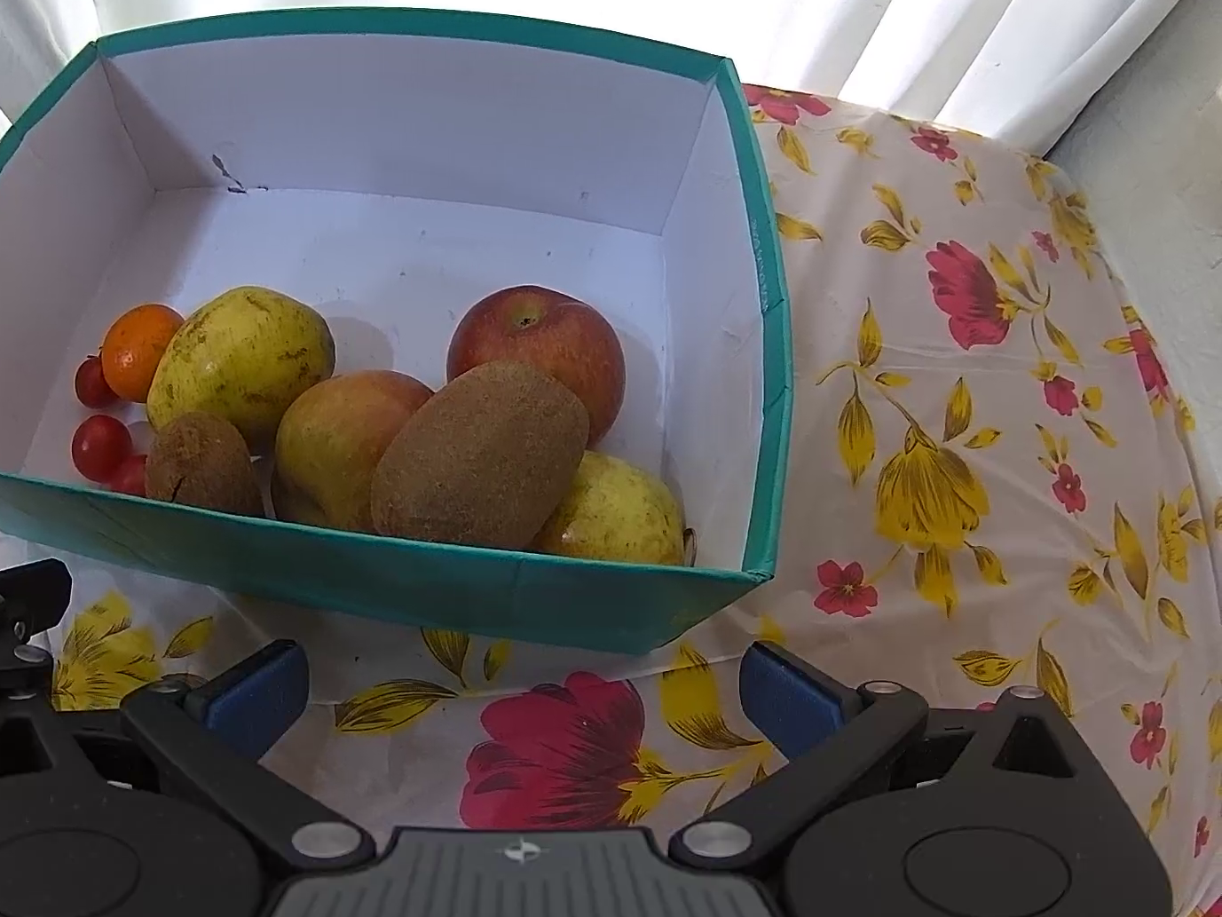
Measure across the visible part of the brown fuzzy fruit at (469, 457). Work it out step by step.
True span: about 4.3 cm
Endpoints: (411, 416), (550, 514)
Span in the image = sqrt((550 - 411)^2 + (514 - 416)^2) = 170 px
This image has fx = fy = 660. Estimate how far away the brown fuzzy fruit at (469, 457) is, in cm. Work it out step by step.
Depth = focal length * true span / span in the image = 660 * 4.3 / 170 = 16.7 cm
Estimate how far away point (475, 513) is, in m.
0.154
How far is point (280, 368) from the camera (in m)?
0.212
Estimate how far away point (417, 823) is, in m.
0.205
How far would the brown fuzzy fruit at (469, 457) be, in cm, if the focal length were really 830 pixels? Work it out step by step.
Depth = focal length * true span / span in the image = 830 * 4.3 / 170 = 21.0 cm
